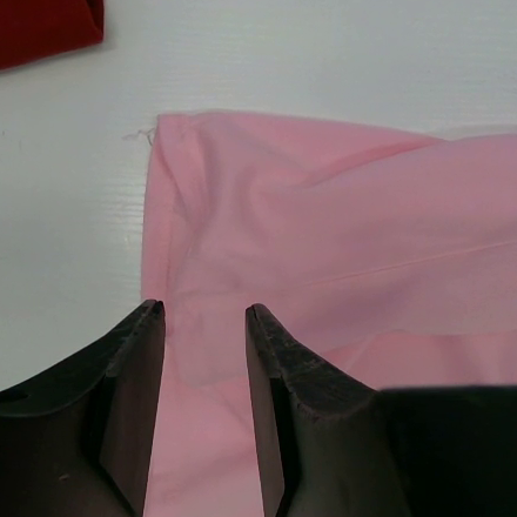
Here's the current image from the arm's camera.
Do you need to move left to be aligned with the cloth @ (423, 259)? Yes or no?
No.

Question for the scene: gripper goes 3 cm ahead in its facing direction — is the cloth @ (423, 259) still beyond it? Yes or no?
Yes.

